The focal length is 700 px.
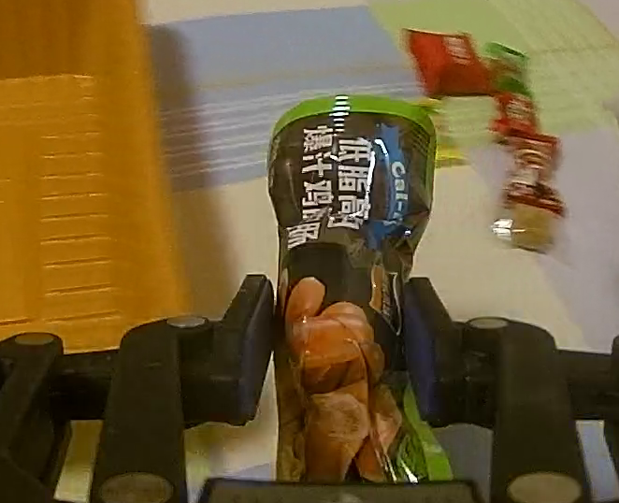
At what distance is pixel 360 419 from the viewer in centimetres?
13.3

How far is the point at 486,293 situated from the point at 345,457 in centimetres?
20.6

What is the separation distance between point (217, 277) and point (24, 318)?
0.292 feet

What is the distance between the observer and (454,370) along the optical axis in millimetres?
103

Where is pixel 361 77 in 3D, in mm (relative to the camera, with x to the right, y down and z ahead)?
(31, -104, 409)

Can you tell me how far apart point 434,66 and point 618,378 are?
0.319 m

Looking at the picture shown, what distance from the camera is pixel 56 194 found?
335 mm

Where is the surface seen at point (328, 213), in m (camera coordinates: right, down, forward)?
(0.004, -0.009, 0.166)

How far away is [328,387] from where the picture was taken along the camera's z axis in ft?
0.446

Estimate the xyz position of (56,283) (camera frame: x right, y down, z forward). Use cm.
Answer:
(-11.4, 1.8, 30.4)

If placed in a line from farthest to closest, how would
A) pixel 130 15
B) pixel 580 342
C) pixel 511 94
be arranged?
pixel 511 94, pixel 130 15, pixel 580 342

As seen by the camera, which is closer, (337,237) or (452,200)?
(337,237)

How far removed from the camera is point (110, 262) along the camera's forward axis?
313mm

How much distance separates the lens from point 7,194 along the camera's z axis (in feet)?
1.082

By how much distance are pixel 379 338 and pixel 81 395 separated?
6.5cm

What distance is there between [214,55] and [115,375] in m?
0.350

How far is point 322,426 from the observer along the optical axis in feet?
0.435

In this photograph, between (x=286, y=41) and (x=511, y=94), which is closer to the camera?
(x=511, y=94)

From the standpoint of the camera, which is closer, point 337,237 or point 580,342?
point 337,237

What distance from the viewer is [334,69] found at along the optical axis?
1.353 ft

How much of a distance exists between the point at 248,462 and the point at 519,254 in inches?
6.54

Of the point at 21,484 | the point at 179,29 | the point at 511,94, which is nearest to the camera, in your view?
the point at 21,484

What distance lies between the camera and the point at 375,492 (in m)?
0.066
